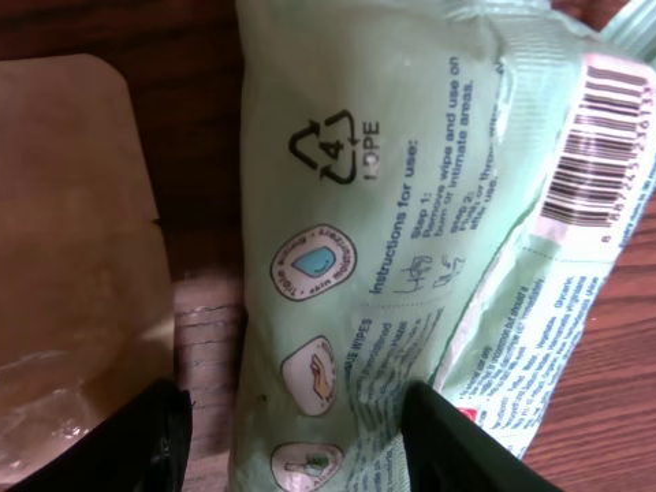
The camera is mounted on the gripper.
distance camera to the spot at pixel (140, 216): 7.5 centimeters.
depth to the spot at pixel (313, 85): 6.3 centimeters.
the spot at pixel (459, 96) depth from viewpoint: 6.6 centimeters.
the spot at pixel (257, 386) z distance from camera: 8.5 centimeters.
